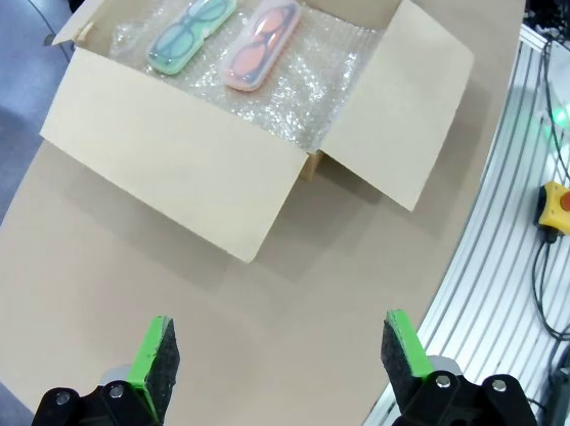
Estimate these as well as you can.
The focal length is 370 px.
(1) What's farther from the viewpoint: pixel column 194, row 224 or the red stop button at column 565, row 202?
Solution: The red stop button at column 565, row 202.
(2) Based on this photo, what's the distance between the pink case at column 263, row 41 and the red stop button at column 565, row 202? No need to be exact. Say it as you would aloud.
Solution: Fifty-seven centimetres.
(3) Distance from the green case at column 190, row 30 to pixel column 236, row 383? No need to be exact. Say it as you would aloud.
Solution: Forty-eight centimetres.
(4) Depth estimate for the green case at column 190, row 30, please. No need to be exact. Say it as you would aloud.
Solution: Forty-seven centimetres.
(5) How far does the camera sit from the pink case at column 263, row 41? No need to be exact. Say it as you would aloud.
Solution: Forty-eight centimetres.
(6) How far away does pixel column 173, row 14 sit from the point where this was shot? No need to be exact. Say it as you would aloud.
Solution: Fifty centimetres.
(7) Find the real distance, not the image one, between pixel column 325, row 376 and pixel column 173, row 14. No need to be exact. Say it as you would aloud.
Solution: Fifty-six centimetres.
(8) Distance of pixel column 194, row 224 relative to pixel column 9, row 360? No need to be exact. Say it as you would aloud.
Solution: Thirty-nine centimetres.
